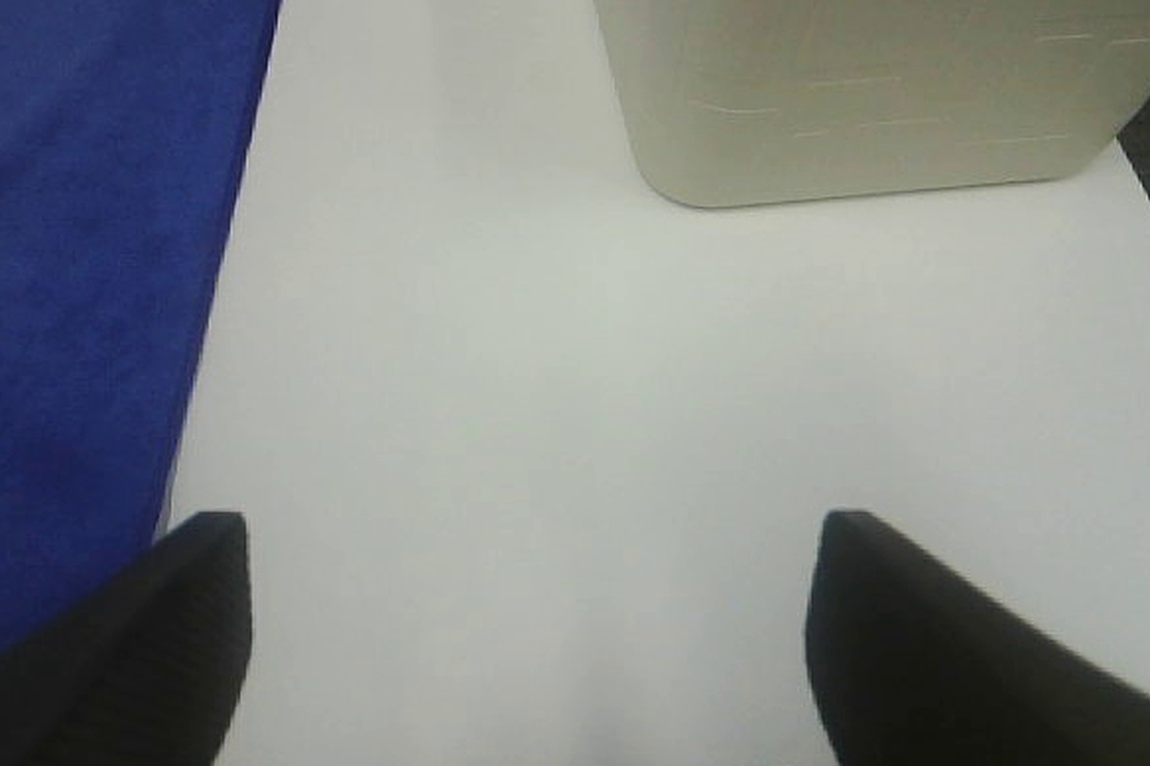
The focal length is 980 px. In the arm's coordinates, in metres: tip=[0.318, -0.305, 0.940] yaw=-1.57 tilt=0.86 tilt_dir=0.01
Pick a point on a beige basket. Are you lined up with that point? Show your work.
Beige basket: at (865, 48)
Going straight down, the gripper lands at: (515, 750)
Offset right in the image ≈ 0.107 m
Offset up in the image ≈ 0.193 m
Image right, in the arm's axes = (cos(yaw), sin(yaw)) = (cos(-1.57), sin(-1.57)) = (0.001, -1.000)
Image up, in the arm's axes = (-sin(yaw), cos(yaw)) = (1.000, 0.001)
Move = offset right × image right + offset up × image up = 0.107 × (0.001, -1.000) + 0.193 × (1.000, 0.001) = (0.193, -0.107) m
Goal = tip + move = (0.318, -0.305) + (0.193, -0.107) = (0.511, -0.412) m
Length of the move = √(0.193² + (-0.107)²) = 0.221 m
Lined up (within 0.02 m)? 0.221 ≥ 0.02, so no
